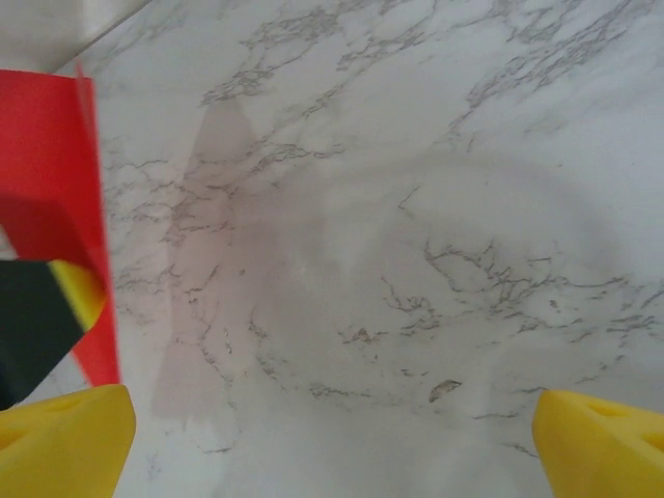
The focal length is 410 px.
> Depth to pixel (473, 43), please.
Approximately 8.2 in.
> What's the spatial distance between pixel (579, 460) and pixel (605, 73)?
Best guess: 6.5 in.
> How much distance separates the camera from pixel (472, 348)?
Roughly 6.5 in from the viewpoint.
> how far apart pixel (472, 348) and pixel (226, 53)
Straight line: 10.9 in.
